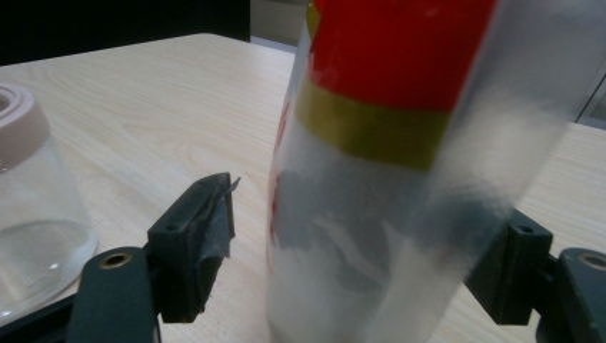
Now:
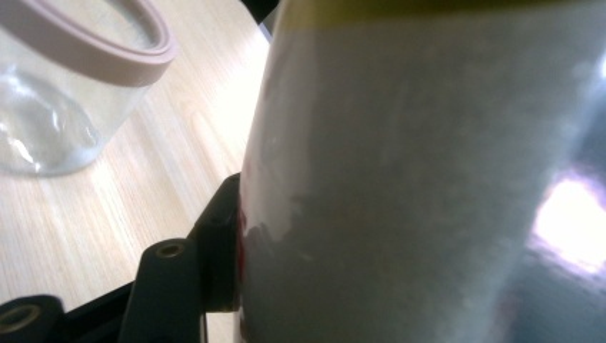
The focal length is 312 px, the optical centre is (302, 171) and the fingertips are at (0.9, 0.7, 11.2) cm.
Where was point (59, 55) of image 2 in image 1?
out of view
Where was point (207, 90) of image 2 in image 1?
[199, 123]
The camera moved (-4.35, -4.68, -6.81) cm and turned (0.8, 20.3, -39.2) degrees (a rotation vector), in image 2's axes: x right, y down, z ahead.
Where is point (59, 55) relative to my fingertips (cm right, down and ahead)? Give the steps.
Same point in image 1: out of view, so can't triangulate
Depth by eye ≈ 11.9 cm
Right of the camera ≈ -9.4 cm
Down from the camera ≈ -4.5 cm
Offset = (right, down, depth) − fingertips = (-9.4, -4.5, 11.9) − (0.9, 0.7, 11.2) = (-10.3, -5.2, 0.7) cm
Would closing now pinch that exact spot? no
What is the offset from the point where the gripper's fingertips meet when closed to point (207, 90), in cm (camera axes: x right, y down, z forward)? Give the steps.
Same point in image 1: (199, 123)
Lens distortion: small
Without the rotation = (199, 123) rotated by (-0.8, -20.3, 39.2) degrees = (132, 15)
Parallax in x = 132 − 207 = -75 px
Pixels from centre = 132 − 302 = -170 px
Depth = (focal length × move right − pixels from centre × move ahead) / parallax = (312 × (-4.35) − (-170) × (-6.81)) / (-75) = (-1357.2 − 1157.7) / (-75) = -2514.9 / (-75) = 33.5 cm
Right of the camera = (x − centre x) × depth / focal length = (207 − 302) × 33.5 / 312 = -10.2 cm
Down from the camera = (y − centre y) × depth / focal length = (90 − 171) × 33.5 / 312 = -8.7 cm
Offset = (right, down, depth) − fingertips = (-10.2, -8.7, 33.5) − (0.9, 0.7, 11.2) = (-11.1, -9.4, 22.3) cm
Would closing now pinch that exact spot? no
